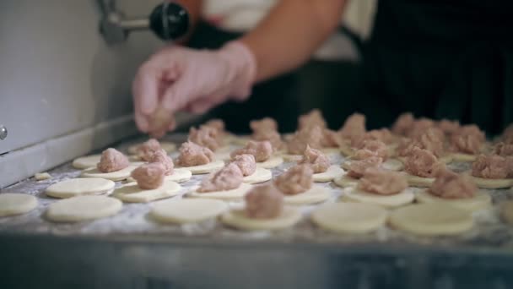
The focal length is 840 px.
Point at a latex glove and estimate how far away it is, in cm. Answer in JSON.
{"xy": [190, 83], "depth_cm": 97.4}
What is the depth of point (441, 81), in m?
1.03
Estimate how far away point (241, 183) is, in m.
0.77
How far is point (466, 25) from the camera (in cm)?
102.2
